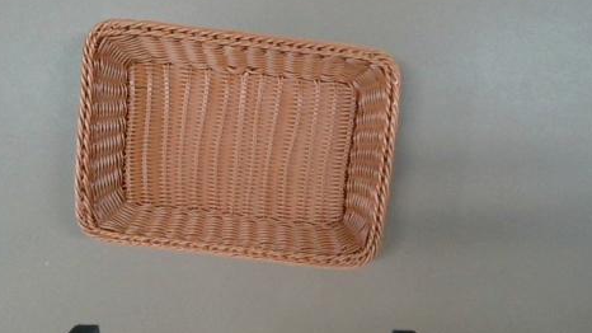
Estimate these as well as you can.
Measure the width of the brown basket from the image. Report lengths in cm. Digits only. 24.3
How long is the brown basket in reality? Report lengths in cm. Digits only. 34.4
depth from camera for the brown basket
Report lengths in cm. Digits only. 59.6
